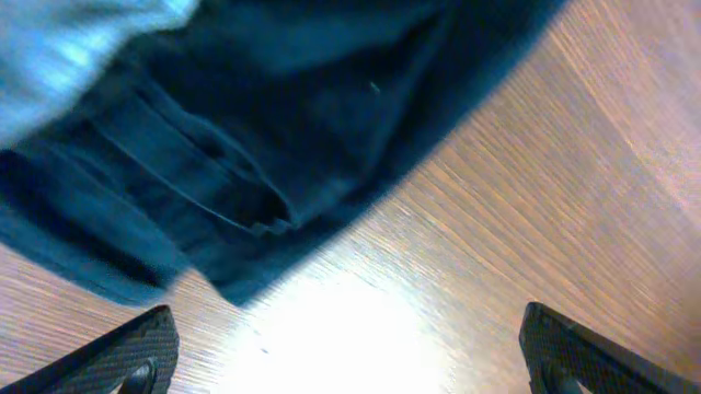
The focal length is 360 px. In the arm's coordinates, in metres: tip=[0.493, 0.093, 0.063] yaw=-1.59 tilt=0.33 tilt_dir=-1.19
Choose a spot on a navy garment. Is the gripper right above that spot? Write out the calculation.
Navy garment: pixel (274, 130)
Spot straight below the gripper: (300, 221)
Gap right in the image ~ -0.014 m
Gap up in the image ~ 0.048 m
Image right, in the arm's axes = (cos(yaw), sin(yaw)) = (cos(-1.59), sin(-1.59)) = (-0.019, -1.000)
Image up, in the arm's axes = (-sin(yaw), cos(yaw)) = (1.000, -0.019)
Move = gap right * image right + gap up * image up = -0.014 * (-0.019, -1.000) + 0.048 * (1.000, -0.019) = (0.048, 0.013) m
New position = tip + move = (0.493, 0.093) + (0.048, 0.013) = (0.541, 0.106) m
Length of the move = sqrt(0.048**2 + 0.013**2) = 0.050 m
Lined up (within 0.02 m)? 0.050 >= 0.02, so no
